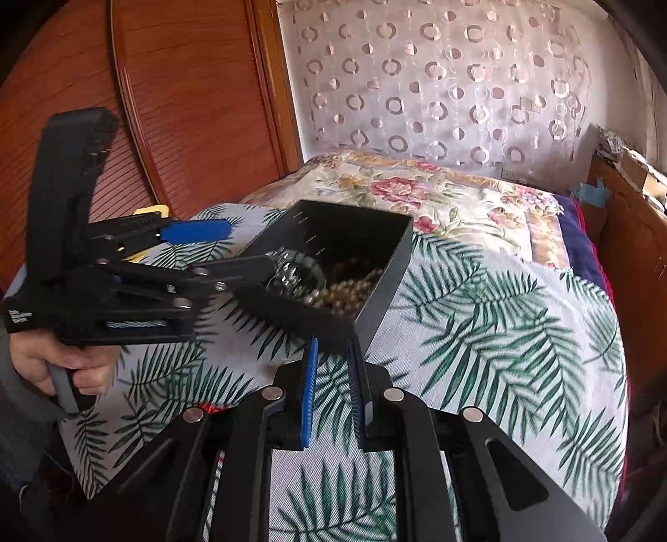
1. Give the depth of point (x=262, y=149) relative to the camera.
approximately 115.6 cm
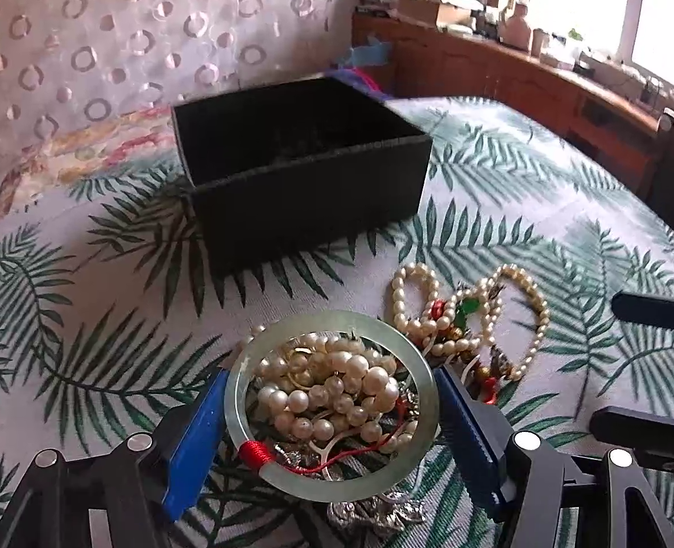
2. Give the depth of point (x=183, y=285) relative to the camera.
approximately 17.3 cm
